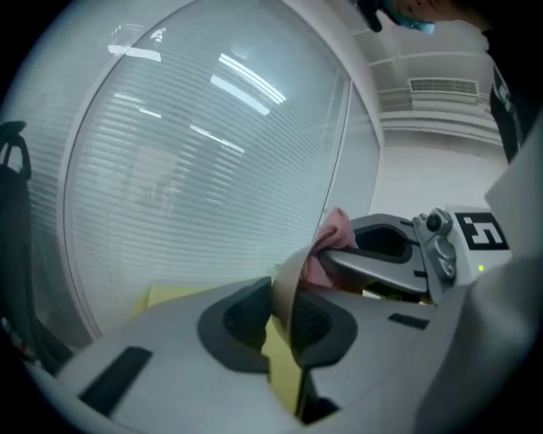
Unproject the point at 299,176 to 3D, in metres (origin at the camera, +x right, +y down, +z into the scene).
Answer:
(0.133, -0.187, 0.584)

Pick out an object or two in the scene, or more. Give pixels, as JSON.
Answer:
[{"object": "brown bowl", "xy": [288, 284]}]

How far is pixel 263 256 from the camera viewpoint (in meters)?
0.561

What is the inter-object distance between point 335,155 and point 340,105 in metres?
0.389

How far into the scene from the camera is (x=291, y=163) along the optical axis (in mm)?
537

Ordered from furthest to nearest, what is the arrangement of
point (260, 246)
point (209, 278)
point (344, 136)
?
point (344, 136), point (260, 246), point (209, 278)

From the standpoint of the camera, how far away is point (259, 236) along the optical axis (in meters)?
0.526

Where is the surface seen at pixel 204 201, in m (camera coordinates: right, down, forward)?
(-0.214, -0.047, 0.376)

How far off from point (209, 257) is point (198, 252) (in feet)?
0.147

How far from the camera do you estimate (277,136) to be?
1.523 feet

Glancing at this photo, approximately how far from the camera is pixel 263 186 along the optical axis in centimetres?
48.8

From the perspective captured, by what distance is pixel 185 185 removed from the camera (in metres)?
0.332

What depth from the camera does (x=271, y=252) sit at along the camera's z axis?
580 millimetres

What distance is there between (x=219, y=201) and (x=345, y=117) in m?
0.999

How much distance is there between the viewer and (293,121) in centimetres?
48.6

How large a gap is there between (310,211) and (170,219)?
63.4cm

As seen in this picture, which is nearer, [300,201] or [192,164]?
[192,164]

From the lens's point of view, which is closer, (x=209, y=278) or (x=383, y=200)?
(x=209, y=278)
